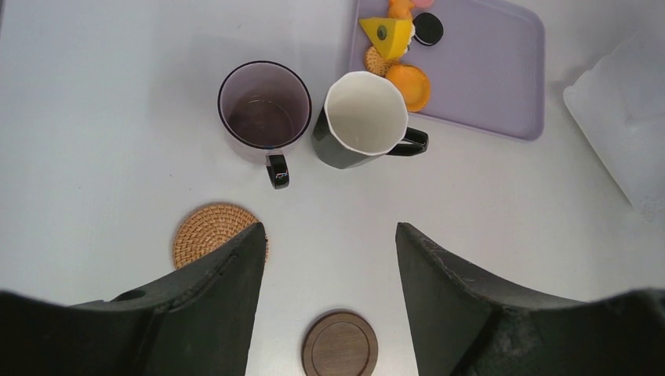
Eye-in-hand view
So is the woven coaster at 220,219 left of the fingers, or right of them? left
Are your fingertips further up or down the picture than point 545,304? up
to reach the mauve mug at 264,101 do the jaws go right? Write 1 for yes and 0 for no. 0
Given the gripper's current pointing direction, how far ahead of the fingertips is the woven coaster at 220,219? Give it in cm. about 13.1 centimetres
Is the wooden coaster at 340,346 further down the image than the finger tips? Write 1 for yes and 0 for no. 1
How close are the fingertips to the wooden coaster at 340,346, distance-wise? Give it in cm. about 28.9 centimetres
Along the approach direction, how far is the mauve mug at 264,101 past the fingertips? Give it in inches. about 10.0 inches
